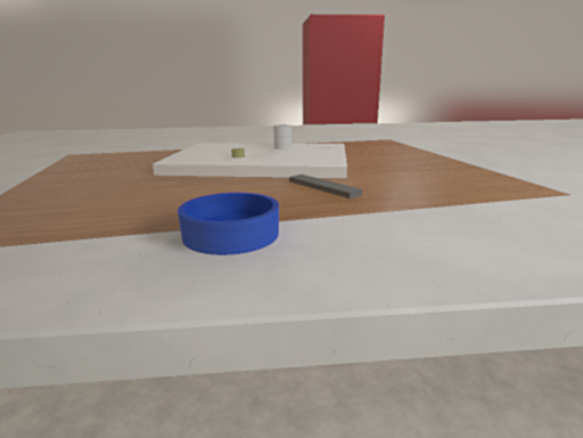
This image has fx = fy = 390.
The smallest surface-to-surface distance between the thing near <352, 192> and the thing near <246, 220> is 0.09 m.
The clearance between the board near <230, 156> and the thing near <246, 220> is 0.14 m.
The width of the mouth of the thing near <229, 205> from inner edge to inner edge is 0.06 m.
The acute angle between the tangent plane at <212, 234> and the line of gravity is 2°.
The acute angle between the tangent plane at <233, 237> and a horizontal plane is 88°.
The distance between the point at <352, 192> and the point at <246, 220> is 0.14 m.
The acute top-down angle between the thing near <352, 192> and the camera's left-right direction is 49°.
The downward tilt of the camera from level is 20°.
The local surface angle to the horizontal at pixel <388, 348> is 90°.
